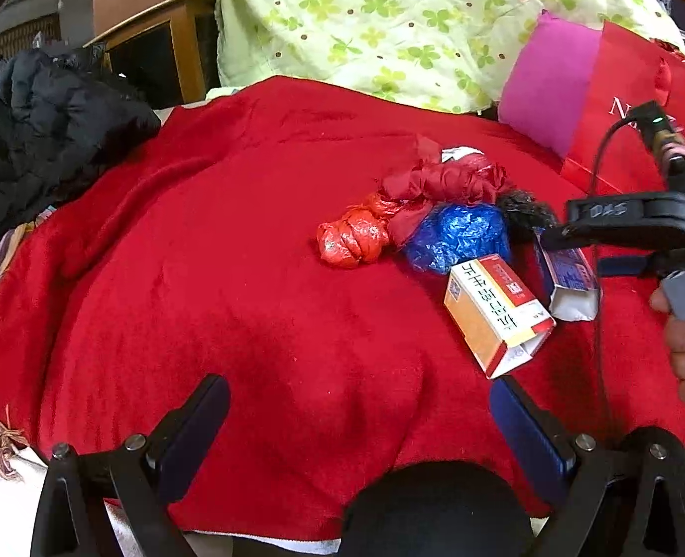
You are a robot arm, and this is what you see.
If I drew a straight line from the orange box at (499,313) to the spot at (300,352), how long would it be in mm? approx 153 mm
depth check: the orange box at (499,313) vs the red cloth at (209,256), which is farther The red cloth, it's more distant.
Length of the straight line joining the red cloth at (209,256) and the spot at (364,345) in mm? Around 200 mm.
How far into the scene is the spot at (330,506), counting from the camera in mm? Depth: 178 mm.
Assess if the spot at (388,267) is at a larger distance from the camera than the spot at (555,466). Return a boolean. true
